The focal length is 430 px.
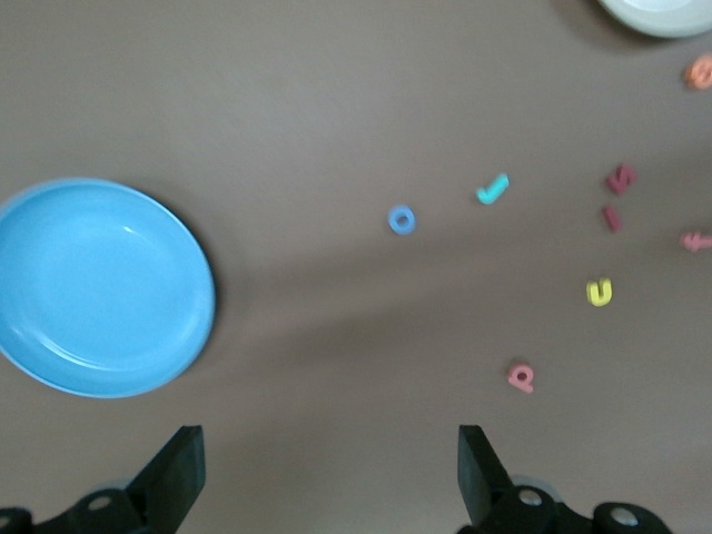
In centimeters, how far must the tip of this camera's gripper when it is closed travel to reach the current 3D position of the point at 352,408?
29.7

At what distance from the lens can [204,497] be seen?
0.453m

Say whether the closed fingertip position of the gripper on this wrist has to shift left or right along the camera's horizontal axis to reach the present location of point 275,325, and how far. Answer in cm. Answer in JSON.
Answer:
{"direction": "left", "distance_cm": 7.2}

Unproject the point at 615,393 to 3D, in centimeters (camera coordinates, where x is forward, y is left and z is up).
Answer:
(47.8, -28.6, -13.6)

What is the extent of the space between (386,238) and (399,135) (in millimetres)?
97

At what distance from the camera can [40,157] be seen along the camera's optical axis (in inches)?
14.70

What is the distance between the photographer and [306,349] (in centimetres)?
43.2

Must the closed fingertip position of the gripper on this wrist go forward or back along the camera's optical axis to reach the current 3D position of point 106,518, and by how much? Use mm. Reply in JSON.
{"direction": "back", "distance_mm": 67}

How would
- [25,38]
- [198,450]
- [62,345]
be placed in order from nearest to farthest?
[198,450], [25,38], [62,345]

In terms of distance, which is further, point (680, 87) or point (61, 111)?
point (680, 87)

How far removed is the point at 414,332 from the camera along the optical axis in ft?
1.442

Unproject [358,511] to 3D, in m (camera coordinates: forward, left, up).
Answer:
(0.475, 0.001, -0.265)

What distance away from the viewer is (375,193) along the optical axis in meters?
0.408

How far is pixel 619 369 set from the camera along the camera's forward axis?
1.549ft

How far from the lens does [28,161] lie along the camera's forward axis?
37.3 cm

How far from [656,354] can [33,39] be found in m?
0.673

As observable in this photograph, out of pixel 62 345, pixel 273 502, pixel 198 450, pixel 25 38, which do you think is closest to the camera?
pixel 198 450

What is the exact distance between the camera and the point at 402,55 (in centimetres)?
38.6

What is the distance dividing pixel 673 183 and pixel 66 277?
1.956 ft

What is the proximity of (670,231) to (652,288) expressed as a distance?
0.062 meters

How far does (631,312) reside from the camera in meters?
0.459

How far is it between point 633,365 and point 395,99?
384mm

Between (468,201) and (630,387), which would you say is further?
(630,387)

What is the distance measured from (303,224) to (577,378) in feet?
1.116

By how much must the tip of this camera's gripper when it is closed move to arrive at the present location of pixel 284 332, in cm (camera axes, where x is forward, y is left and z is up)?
(26.1, 6.4, 0.3)

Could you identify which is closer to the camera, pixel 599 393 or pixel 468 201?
pixel 468 201

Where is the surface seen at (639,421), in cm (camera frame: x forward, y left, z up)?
(48.8, -32.0, -17.1)
